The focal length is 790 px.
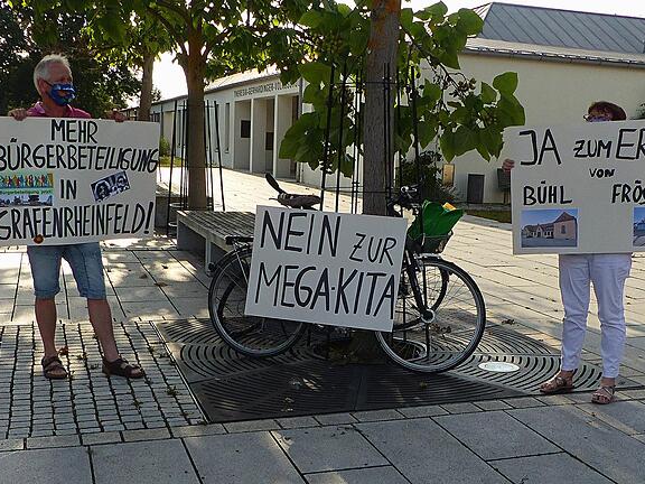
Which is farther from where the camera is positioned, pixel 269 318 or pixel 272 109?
pixel 272 109

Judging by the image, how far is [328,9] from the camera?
5.74 m

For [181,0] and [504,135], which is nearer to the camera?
[504,135]

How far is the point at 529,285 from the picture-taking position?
29.2 ft

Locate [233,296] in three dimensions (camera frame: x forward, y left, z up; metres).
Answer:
(5.90, 0.66, -0.40)

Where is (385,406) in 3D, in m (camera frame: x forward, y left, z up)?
(4.70, -0.38, -0.98)

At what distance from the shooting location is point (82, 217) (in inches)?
202

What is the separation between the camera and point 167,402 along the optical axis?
184 inches

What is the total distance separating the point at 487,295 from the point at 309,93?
11.0 feet

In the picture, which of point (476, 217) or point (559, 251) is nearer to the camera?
point (559, 251)

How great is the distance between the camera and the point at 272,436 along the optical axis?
13.8 feet

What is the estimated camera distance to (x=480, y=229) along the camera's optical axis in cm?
1493

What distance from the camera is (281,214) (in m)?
5.30

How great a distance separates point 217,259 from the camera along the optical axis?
891cm

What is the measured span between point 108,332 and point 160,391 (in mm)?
592

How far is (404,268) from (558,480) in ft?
6.58

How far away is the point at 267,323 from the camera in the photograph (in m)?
5.85

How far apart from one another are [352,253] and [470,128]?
151 centimetres

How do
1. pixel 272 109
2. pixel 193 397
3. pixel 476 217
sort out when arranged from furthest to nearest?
pixel 272 109
pixel 476 217
pixel 193 397

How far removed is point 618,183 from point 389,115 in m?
1.65

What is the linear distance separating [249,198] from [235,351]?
14.5 metres

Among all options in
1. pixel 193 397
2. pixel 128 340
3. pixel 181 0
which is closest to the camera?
pixel 193 397

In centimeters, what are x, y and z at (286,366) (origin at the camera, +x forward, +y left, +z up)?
(548, 25, -86)
